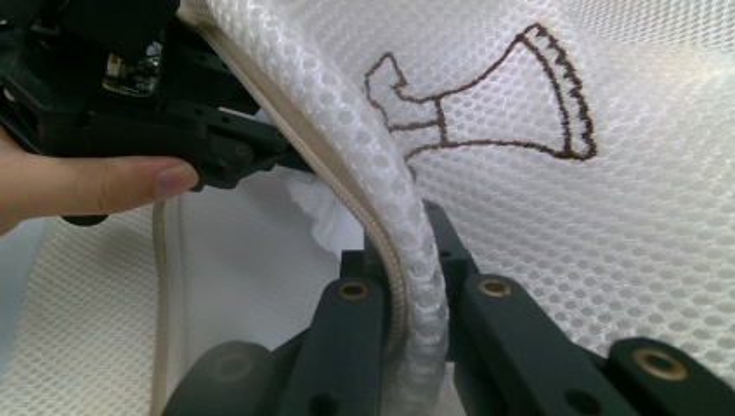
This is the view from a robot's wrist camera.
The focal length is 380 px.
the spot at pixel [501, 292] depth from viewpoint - 2.8 in.
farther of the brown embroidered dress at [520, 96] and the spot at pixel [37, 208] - The brown embroidered dress at [520, 96].
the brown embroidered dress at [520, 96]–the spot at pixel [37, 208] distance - 8.2 in.
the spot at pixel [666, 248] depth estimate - 5.1 in.
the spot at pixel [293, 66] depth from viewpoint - 2.9 in.
